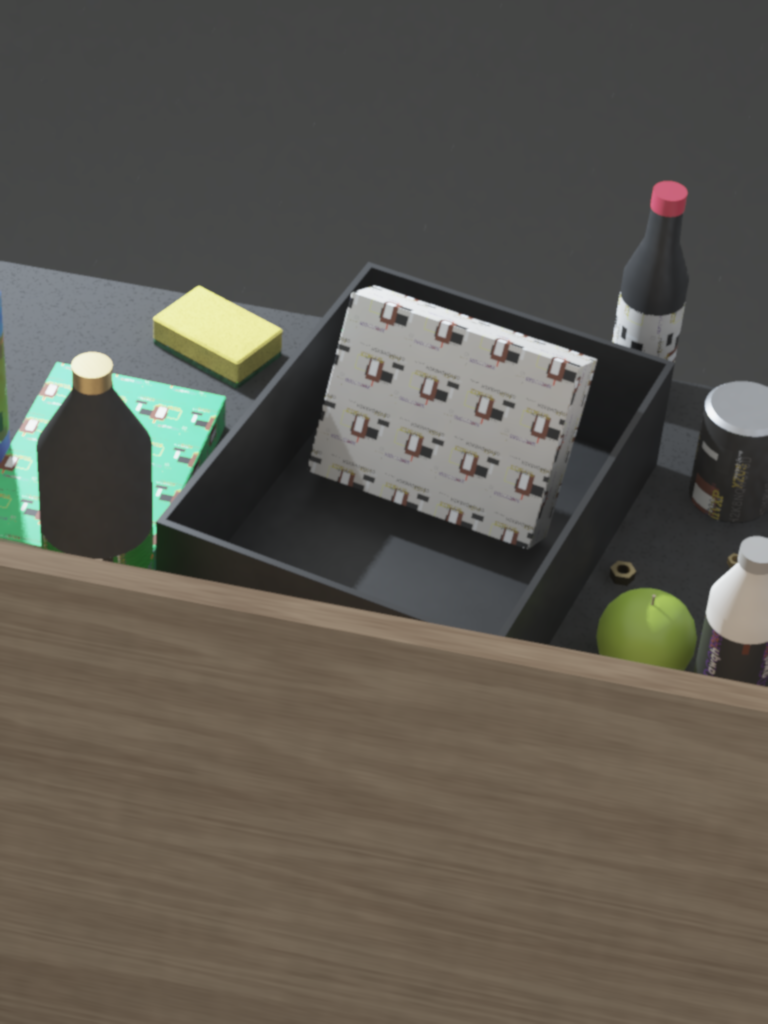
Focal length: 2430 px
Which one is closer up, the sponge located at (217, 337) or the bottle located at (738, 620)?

bottle

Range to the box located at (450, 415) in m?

2.09

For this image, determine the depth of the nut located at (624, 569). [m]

2.12

